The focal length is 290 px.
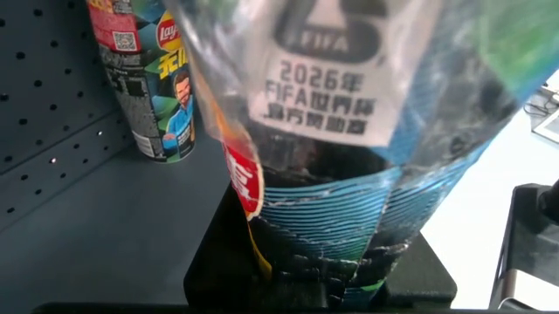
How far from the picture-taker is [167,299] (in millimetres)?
212

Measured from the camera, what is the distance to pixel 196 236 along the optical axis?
0.253 meters
